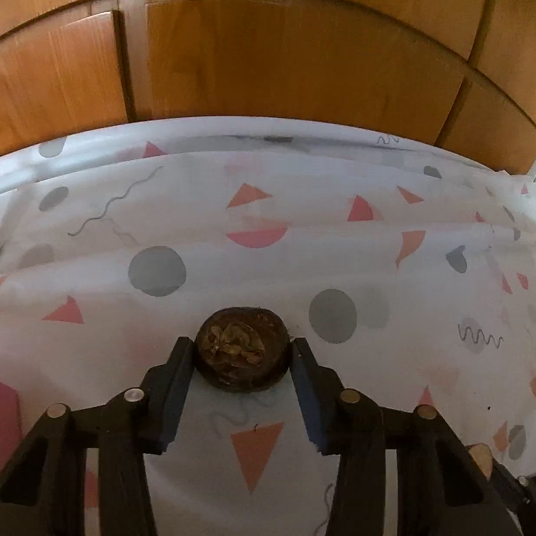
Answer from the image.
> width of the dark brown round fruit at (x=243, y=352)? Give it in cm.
Approximately 4.1 cm
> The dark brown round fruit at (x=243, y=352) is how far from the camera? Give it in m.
Approximately 0.110 m
